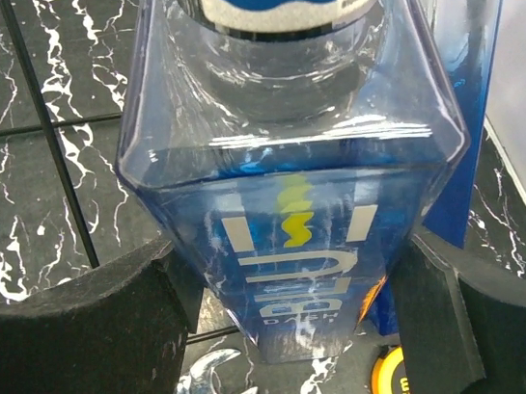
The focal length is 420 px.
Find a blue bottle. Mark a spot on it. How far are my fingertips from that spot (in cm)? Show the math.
Where the fingertips would meet: pixel (299, 220), depth ≈ 14.9 cm
Blue bottle: pixel (293, 138), depth ≈ 6.4 cm
Ahead = object depth − fingertip depth = 6.4 − 14.9 = -8.5 cm
Right of the fingertips ≈ 0.0 cm
Down from the fingertips ≈ -2.3 cm
Straight-line distance = √(ahead² + right² + down²) = √((-8.5)² + 0.0² + (-2.3)²) = 8.8 cm
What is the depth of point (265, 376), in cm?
30.6
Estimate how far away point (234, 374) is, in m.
0.30
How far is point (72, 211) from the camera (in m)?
0.33
